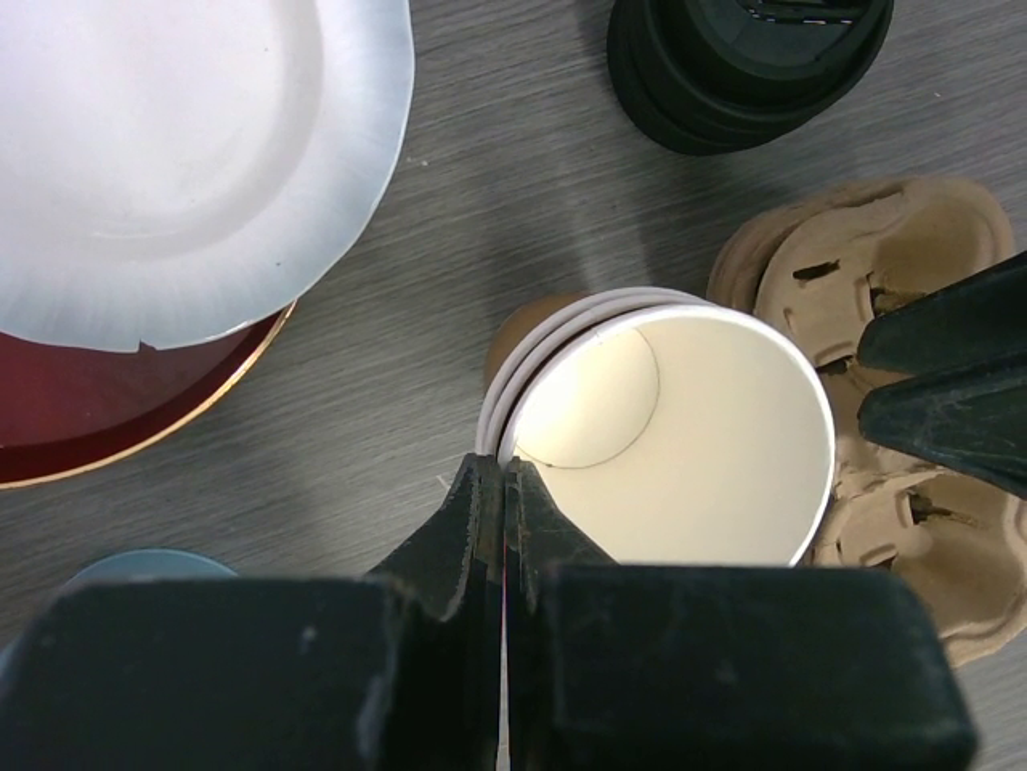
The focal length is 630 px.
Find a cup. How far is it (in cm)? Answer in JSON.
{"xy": [671, 424], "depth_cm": 20.7}
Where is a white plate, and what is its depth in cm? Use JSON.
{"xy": [201, 148], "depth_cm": 24.1}
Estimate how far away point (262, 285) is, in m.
0.23
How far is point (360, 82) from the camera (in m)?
0.22
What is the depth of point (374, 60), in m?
0.22
